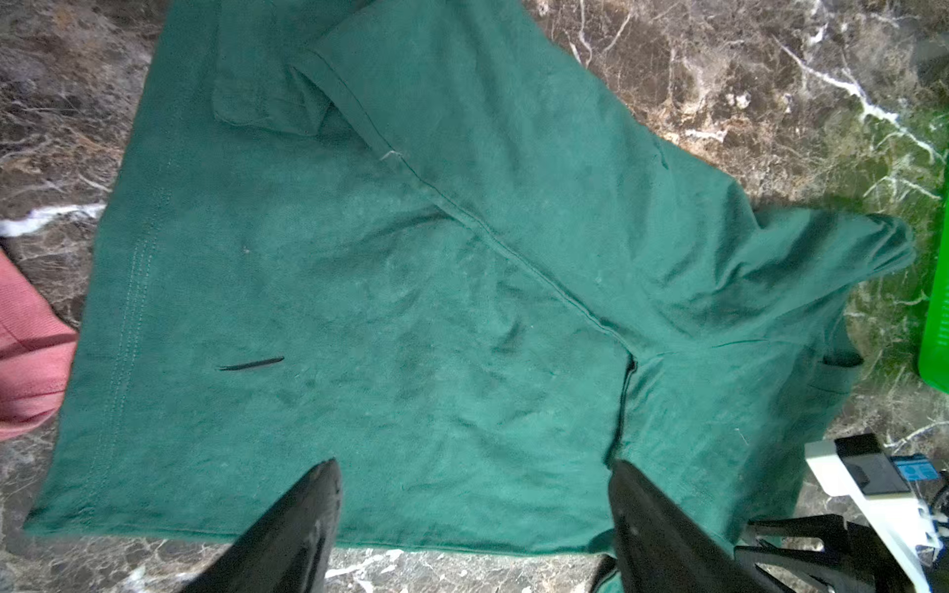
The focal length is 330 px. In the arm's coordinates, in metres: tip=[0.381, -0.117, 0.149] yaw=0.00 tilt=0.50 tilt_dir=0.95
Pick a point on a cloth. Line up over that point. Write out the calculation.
Cloth: at (397, 206)
Where the gripper would land: (406, 356)
Gap right in the picture ≈ -0.005 m
Gap up in the picture ≈ 0.091 m
Picture right, in the arm's axes = (cos(yaw), sin(yaw)) = (cos(0.00), sin(0.00)) = (1.000, 0.000)
Picture up, in the arm's axes = (-sin(yaw), cos(yaw)) = (0.000, 1.000)
Move = gap right × picture right + gap up × picture up = -0.005 × (1.000, 0.000) + 0.091 × (0.000, 1.000) = (-0.005, 0.091) m
Goal = tip + move = (0.381, -0.117) + (-0.005, 0.091) = (0.376, -0.026) m
Distance to move = √((-0.005)² + 0.091²) = 0.091 m
Lined up to begin with (within 0.02 m)? 0.091 ≥ 0.02, so no
